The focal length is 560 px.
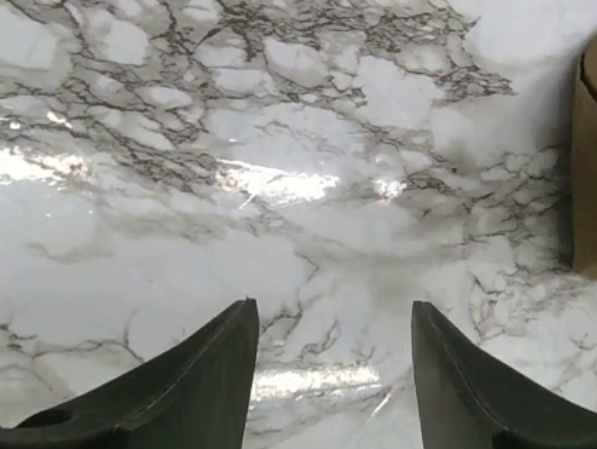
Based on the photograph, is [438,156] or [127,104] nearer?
[127,104]

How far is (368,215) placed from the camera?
0.34 metres

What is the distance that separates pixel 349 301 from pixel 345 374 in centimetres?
4.4

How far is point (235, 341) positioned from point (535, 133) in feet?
1.11

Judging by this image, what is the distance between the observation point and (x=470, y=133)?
0.37 meters

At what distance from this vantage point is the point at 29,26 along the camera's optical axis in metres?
0.27

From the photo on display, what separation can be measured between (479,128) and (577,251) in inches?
4.62

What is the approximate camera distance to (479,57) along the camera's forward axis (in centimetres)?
37.1

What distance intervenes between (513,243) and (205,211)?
0.720 ft

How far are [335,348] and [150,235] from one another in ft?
0.41

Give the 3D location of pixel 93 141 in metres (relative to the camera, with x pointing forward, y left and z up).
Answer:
(0.281, 0.098, 0.040)

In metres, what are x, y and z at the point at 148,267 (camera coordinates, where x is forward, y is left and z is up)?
(0.291, 0.075, -0.022)

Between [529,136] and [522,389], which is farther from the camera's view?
[529,136]

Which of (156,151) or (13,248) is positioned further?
(156,151)

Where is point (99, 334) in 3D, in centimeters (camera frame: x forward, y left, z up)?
(28.2, 9.7, -5.4)

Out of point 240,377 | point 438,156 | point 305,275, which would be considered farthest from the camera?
point 438,156

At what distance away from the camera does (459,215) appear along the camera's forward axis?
36.6 centimetres

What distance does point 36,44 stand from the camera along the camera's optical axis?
0.889ft

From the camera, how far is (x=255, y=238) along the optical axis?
1.023ft

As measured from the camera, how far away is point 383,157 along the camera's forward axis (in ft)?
1.12

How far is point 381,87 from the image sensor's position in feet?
1.12

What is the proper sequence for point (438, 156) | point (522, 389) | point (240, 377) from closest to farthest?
1. point (522, 389)
2. point (240, 377)
3. point (438, 156)

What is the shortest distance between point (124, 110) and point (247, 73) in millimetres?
67
